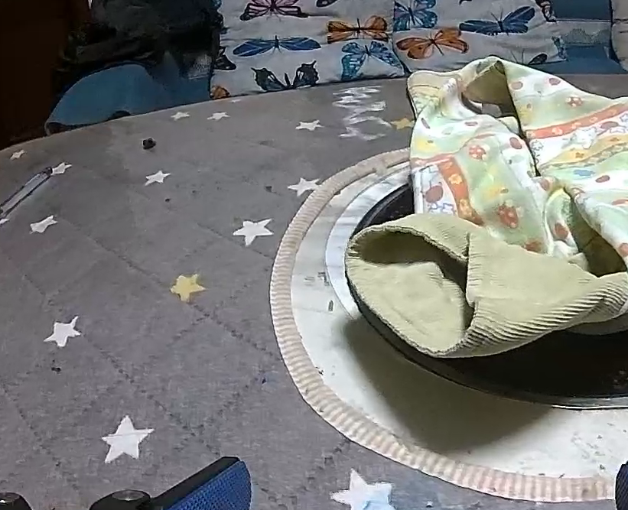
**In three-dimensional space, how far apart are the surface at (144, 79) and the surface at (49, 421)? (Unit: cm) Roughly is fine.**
About 135 centimetres

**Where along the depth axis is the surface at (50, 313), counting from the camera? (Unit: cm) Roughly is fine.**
About 31 centimetres

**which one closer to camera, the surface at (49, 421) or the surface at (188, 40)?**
The surface at (49, 421)

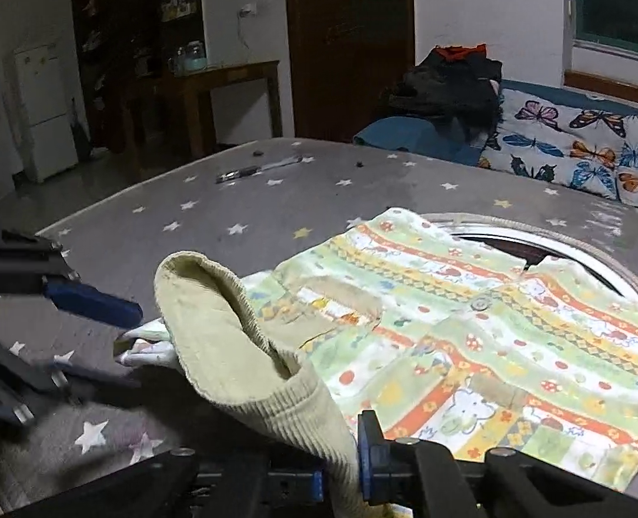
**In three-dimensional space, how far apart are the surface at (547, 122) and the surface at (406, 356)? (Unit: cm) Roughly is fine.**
About 181 centimetres

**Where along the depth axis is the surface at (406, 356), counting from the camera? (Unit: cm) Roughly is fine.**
About 24 centimetres

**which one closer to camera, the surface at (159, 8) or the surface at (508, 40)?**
The surface at (508, 40)

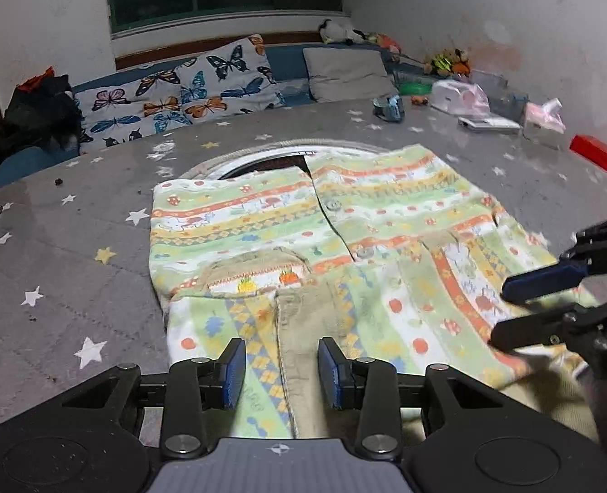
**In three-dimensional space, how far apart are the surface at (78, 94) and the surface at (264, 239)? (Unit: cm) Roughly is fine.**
About 184 centimetres

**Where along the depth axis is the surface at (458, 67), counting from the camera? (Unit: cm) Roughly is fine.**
About 182 centimetres

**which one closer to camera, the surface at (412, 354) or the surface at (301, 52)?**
The surface at (412, 354)

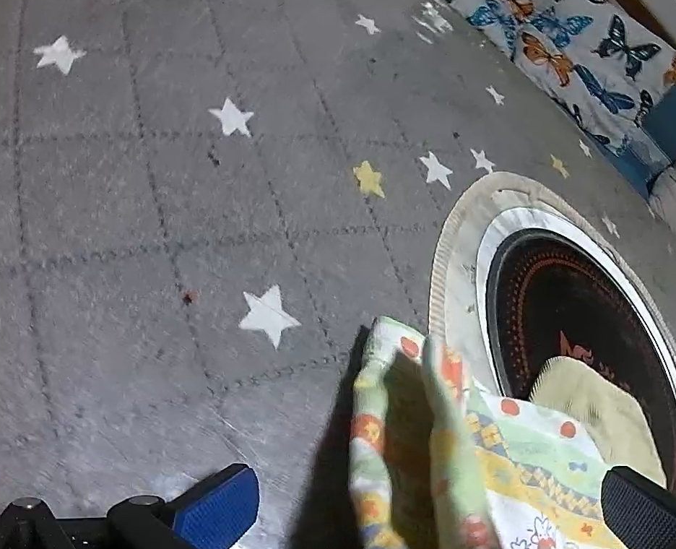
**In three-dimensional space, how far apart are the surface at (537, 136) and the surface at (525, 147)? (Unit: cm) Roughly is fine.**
About 4 centimetres

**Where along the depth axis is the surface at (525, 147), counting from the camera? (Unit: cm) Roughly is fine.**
About 42 centimetres

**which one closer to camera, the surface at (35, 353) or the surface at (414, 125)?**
The surface at (35, 353)

